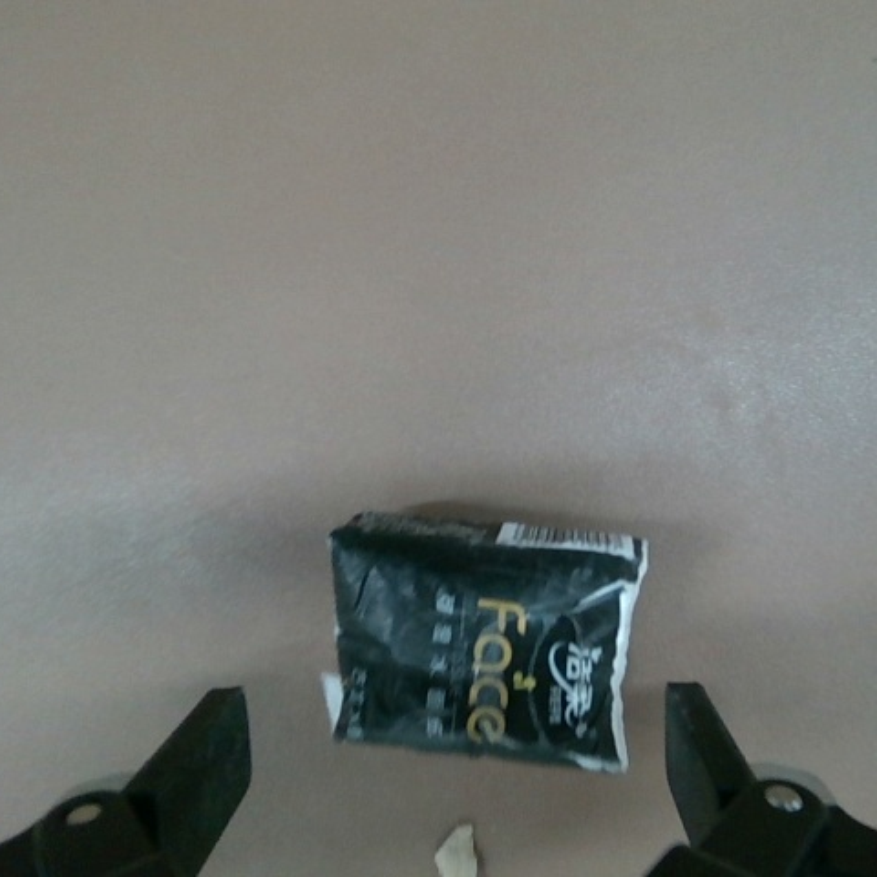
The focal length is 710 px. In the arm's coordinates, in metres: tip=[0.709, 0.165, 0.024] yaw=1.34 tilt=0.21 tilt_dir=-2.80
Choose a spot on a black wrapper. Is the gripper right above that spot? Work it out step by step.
Black wrapper: pixel (485, 644)
Where the gripper would land: (458, 698)
Error right in the picture ≈ 0.007 m
Error up in the picture ≈ 0.013 m
Picture right, in the arm's axes = (cos(yaw), sin(yaw)) = (cos(1.34), sin(1.34)) = (0.229, 0.973)
Picture up, in the arm's axes = (-sin(yaw), cos(yaw)) = (-0.973, 0.229)
Move = error right × picture right + error up × picture up = 0.007 × (0.229, 0.973) + 0.013 × (-0.973, 0.229) = (-0.011, 0.010) m
Target = tip + move = (0.709, 0.165) + (-0.011, 0.010) = (0.698, 0.175) m
Distance to move = √((-0.011)² + 0.010²) = 0.015 m
Lined up (within 0.02 m)? 0.015 < 0.02, so yes
